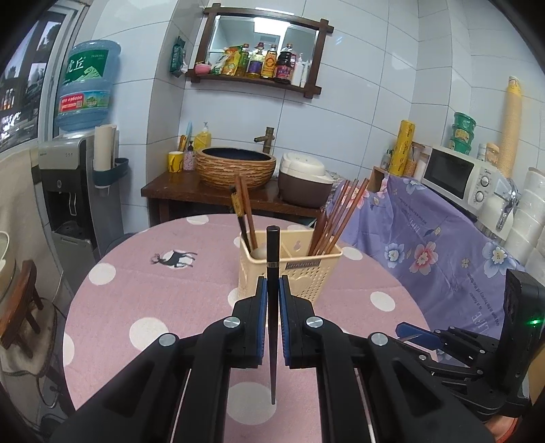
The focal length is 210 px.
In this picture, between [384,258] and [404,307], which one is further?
[384,258]

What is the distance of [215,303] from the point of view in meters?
0.360

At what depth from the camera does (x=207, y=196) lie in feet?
2.654

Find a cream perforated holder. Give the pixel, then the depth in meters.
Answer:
[290,269], 0.272 meters

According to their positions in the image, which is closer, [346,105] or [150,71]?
[150,71]

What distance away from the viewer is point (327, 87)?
1.014 metres

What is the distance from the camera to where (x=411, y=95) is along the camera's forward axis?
102.0 cm

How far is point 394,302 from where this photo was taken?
0.431m

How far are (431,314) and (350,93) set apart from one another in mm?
1264

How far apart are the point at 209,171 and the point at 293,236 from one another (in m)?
0.626

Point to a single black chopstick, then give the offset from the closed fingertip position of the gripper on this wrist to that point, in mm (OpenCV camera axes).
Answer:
[271,272], offset (-1, -10, -15)

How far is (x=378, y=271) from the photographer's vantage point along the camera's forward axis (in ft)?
1.775

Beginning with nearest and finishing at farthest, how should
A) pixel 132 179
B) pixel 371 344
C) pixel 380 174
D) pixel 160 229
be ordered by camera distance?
pixel 371 344 → pixel 160 229 → pixel 132 179 → pixel 380 174

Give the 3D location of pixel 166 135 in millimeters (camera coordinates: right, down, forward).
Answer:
(-555, -485, 912)

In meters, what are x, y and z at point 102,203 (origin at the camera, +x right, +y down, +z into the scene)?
(-0.733, -0.109, 0.670)

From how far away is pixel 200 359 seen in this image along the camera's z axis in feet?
0.186

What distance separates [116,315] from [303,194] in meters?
0.742

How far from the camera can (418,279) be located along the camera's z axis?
727mm

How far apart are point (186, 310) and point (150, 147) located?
2.591ft
